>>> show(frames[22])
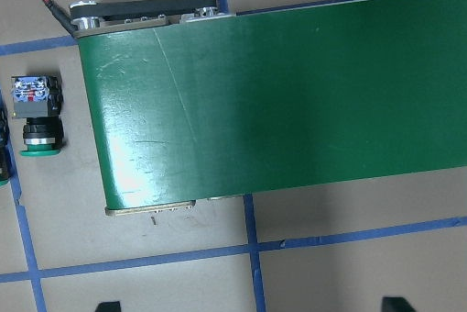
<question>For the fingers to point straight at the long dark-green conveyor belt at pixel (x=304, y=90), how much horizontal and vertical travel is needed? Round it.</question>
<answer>Right 0.06 metres and up 0.09 metres.</answer>
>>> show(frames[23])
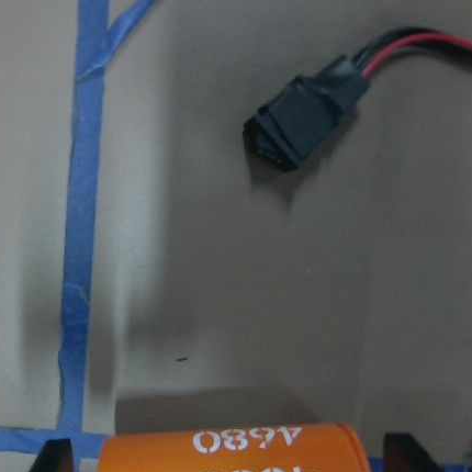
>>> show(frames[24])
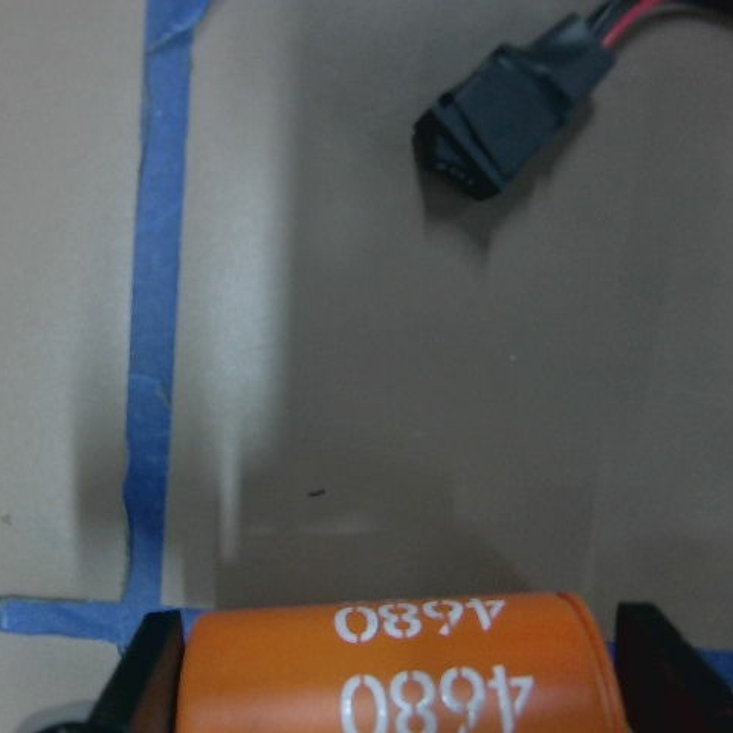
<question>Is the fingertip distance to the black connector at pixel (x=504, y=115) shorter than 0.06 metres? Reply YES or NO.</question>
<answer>NO.</answer>
